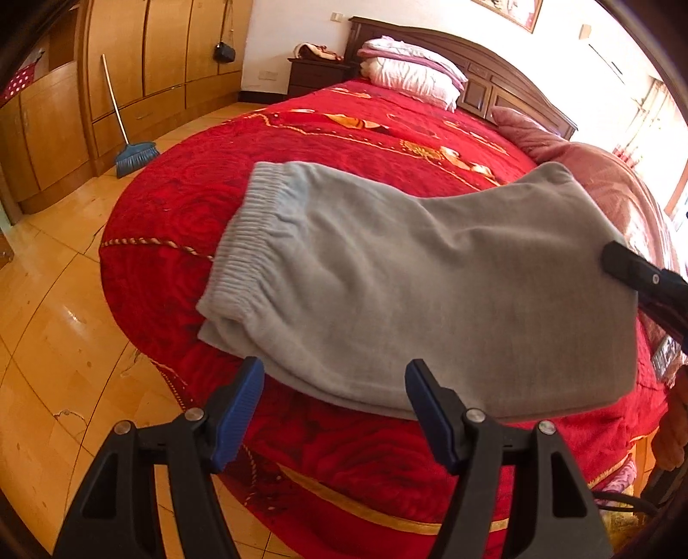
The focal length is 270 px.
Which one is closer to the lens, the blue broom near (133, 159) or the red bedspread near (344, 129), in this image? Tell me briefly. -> The red bedspread, by the look of it.
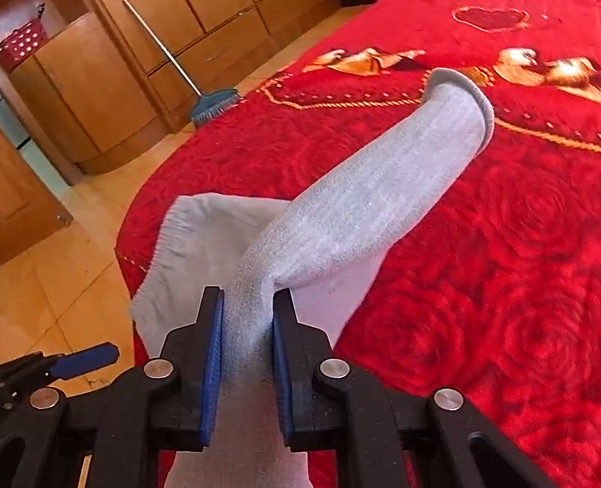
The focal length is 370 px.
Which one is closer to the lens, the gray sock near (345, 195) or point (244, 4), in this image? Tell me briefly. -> The gray sock near (345, 195), by the look of it.
